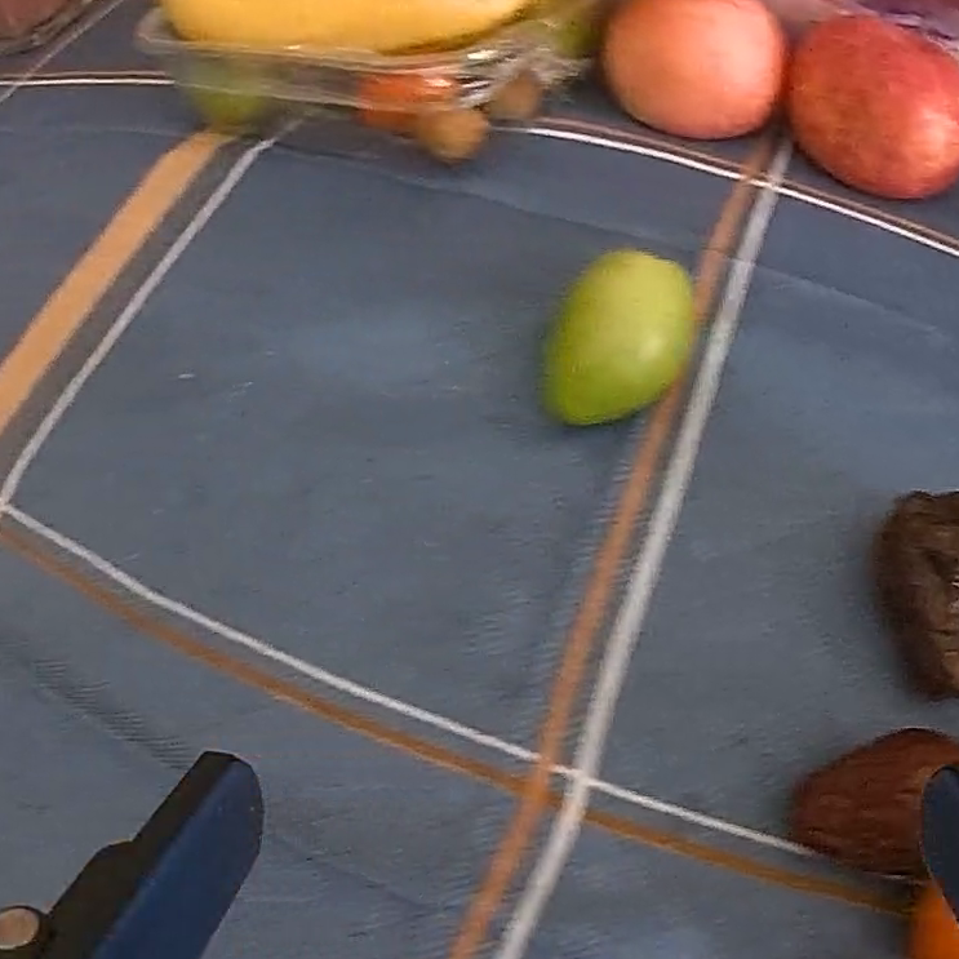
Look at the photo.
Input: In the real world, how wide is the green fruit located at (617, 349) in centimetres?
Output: Something like 3.8 centimeters.
